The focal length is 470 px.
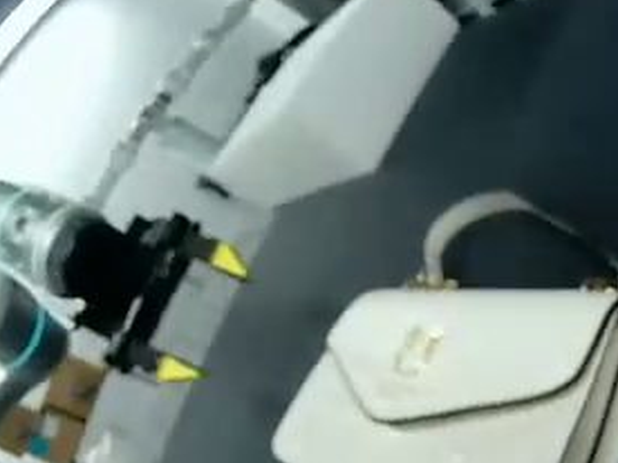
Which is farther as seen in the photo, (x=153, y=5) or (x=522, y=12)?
(x=153, y=5)

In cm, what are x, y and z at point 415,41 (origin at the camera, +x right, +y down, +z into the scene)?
(13.6, -27.6, 62.8)

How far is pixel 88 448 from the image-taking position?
2352mm

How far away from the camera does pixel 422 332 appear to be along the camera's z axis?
23.8cm

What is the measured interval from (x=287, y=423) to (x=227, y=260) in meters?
0.15

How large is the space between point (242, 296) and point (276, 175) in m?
0.20

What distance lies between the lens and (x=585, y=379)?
0.477 feet

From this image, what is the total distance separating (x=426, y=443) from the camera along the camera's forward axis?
0.615 feet

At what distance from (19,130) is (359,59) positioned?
2.77m

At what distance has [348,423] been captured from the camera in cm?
24.2

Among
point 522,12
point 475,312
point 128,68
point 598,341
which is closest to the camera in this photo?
point 598,341

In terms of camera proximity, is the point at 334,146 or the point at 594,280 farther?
the point at 334,146

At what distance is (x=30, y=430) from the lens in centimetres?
220.0

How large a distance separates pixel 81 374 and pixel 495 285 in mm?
2669

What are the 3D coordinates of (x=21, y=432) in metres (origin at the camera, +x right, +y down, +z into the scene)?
(-1.697, 0.990, 2.174)

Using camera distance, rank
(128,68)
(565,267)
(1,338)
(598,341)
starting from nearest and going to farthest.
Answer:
(598,341) < (565,267) < (1,338) < (128,68)

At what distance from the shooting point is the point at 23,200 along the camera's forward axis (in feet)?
1.50

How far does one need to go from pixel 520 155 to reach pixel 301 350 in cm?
28.0

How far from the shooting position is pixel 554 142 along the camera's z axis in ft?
1.08

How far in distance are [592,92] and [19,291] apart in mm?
608

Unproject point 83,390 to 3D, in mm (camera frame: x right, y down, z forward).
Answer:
(-1326, 815, 2407)

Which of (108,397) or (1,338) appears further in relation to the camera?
(108,397)

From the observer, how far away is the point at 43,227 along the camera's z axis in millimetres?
405
